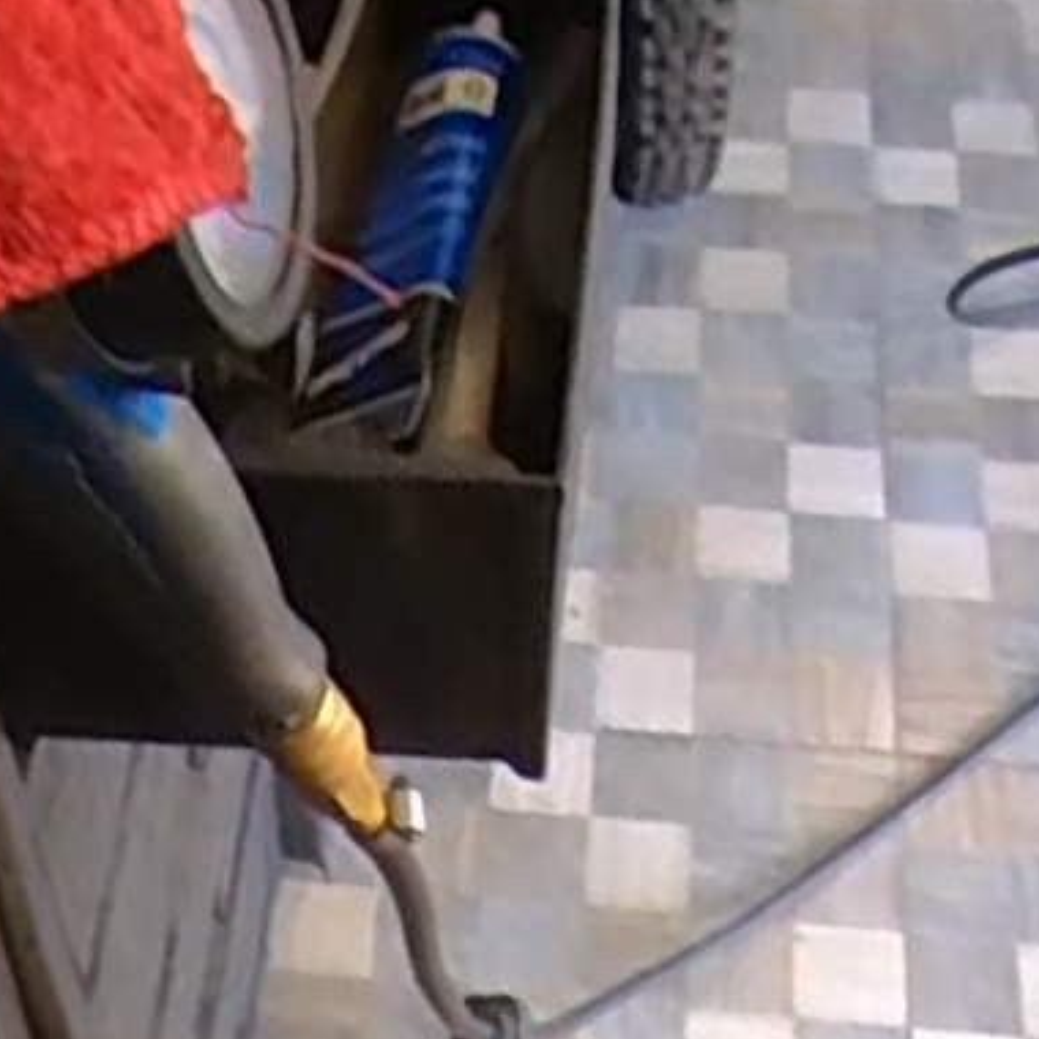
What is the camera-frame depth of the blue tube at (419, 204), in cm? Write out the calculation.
Edge pixels: (483, 9), (353, 428)
True size across the view ≈ 13.8 cm
Apparent size = √((483 - 353)² + (428 - 9)²) = 439 px
Focal length ≈ 1910 px
Depth = focal length × true size / apparent size = 1910 × 13.8 / 439 = 60.0 cm
